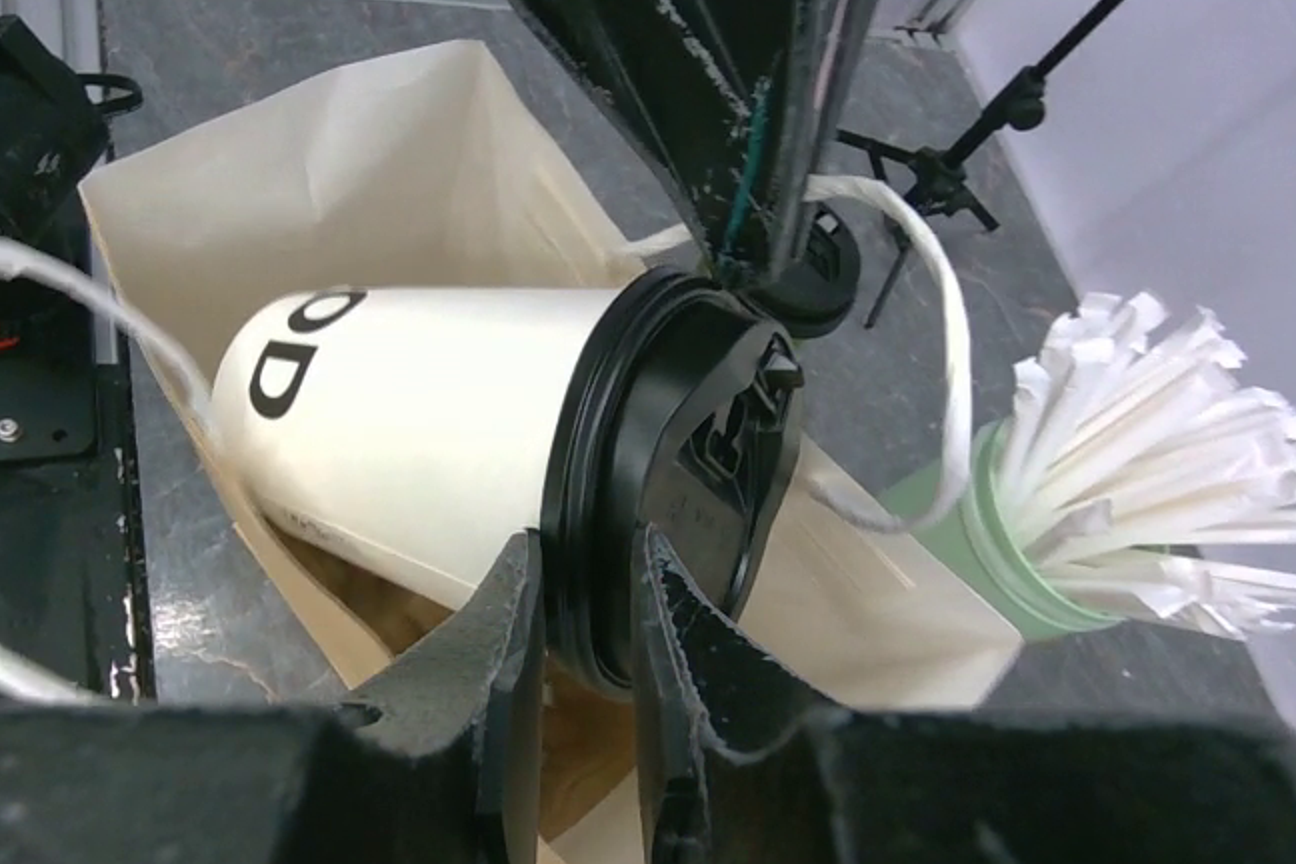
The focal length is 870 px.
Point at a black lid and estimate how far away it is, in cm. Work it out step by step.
Pixel: (683, 409)
Edges: (592, 686), (727, 295)
Span in the image = √((727 − 592)² + (686 − 295)²) = 414 px
True span ≈ 7.7 cm
Distance from the camera = focal length × true span ÷ span in the image = 870 × 7.7 ÷ 414 = 16.2 cm
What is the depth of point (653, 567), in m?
0.12
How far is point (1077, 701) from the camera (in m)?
0.56
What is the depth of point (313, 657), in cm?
41.7
